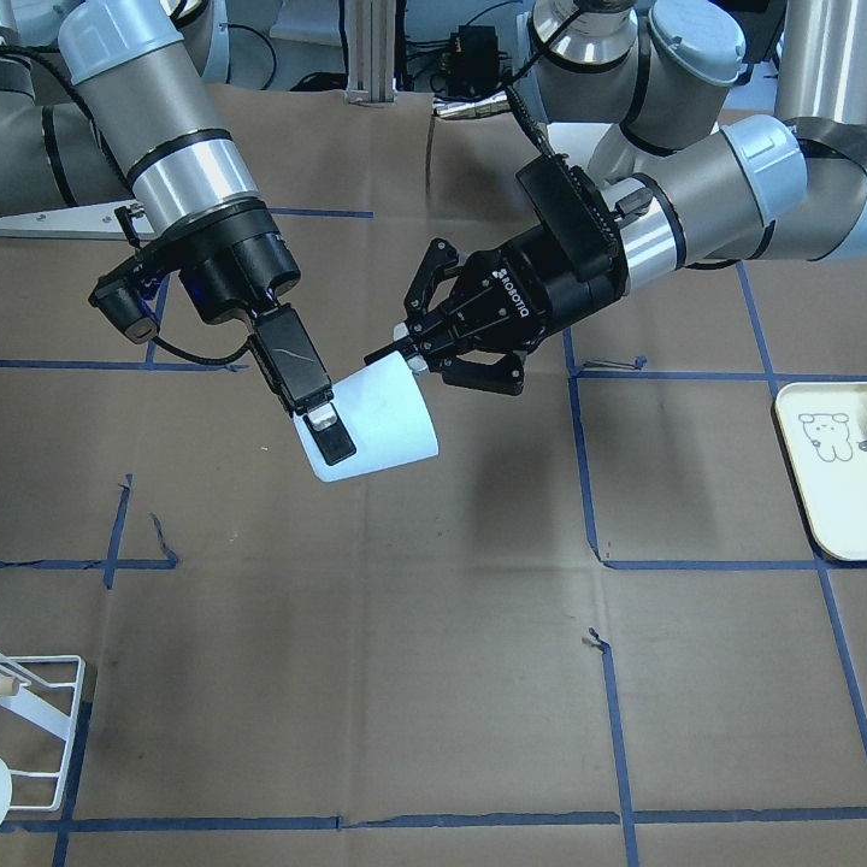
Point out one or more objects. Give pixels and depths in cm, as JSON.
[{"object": "cream serving tray", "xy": [865, 487], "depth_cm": 92.3}]
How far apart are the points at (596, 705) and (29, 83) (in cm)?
71.6
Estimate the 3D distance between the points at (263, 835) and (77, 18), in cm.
64.1
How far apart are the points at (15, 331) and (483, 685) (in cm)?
67.0
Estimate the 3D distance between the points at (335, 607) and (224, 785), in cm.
18.7
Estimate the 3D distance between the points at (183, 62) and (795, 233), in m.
0.49
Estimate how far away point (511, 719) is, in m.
0.78
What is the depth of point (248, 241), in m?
0.54
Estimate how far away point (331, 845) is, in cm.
71.9
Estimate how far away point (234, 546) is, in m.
0.86
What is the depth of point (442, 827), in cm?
73.6
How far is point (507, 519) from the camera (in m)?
0.89
